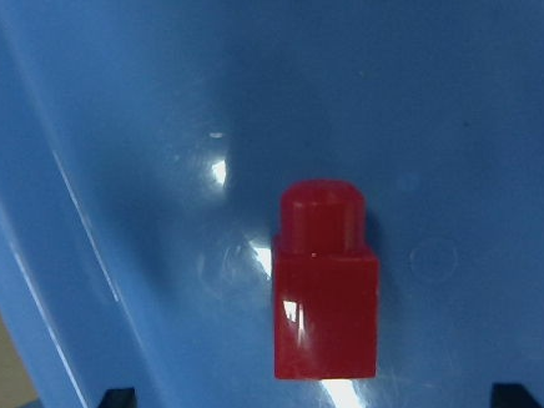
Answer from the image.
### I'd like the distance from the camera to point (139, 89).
approximately 19.1cm

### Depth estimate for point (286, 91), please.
approximately 19.2cm

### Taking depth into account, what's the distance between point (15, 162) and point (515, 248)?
approximately 16.8cm

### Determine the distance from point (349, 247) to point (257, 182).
approximately 4.0cm

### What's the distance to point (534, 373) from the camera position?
approximately 21.1cm

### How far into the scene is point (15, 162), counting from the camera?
approximately 17.7cm

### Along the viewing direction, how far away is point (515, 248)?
approximately 20.2cm

